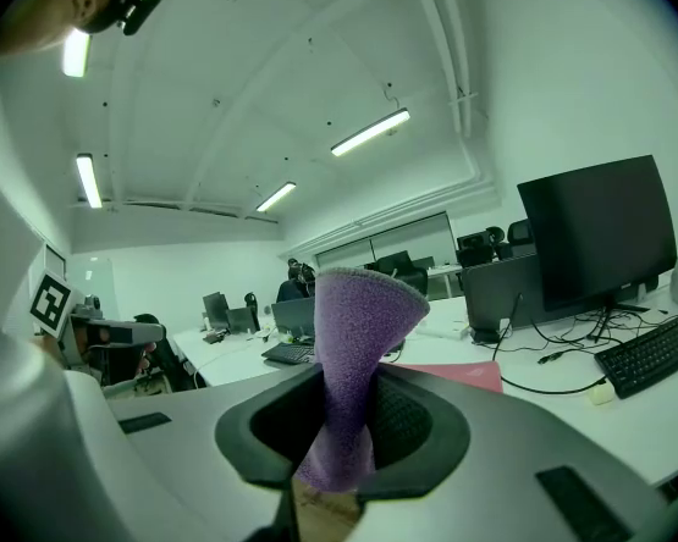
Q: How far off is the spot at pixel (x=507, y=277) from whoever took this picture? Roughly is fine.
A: 47 cm
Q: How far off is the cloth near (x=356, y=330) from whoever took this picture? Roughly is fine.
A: 9 cm
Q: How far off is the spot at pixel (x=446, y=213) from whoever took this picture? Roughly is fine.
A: 312 cm
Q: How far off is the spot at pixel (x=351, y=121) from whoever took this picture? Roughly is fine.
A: 245 cm
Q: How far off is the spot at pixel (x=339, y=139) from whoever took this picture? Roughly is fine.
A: 282 cm
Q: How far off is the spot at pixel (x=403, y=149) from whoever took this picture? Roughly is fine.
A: 307 cm
